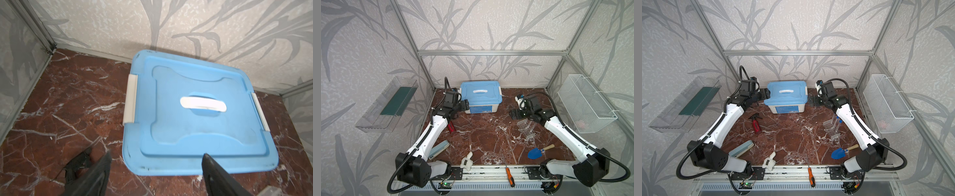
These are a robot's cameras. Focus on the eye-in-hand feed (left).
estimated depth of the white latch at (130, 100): 20.5 cm
